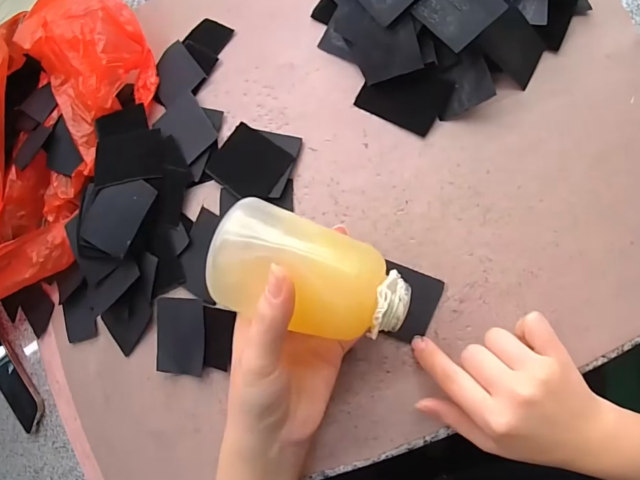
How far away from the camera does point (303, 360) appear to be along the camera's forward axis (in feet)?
0.869

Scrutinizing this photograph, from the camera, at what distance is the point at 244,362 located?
23.0 cm

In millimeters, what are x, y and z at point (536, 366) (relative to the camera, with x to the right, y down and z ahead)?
(134, 80, 228)

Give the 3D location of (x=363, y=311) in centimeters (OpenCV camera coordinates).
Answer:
(2.3, 3.8, 21.9)

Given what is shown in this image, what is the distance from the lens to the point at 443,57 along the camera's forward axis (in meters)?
0.285

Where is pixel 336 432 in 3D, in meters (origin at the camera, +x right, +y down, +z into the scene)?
(0.007, 0.150, 0.303)

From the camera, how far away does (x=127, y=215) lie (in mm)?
326

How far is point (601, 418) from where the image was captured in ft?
0.705

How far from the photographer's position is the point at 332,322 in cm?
22.2

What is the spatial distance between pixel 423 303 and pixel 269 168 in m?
0.158

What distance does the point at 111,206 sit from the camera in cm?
32.5

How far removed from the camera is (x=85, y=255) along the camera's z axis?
338mm

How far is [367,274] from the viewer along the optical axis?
21.9cm

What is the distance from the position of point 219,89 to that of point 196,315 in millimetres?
198

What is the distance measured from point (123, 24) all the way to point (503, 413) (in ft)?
1.489
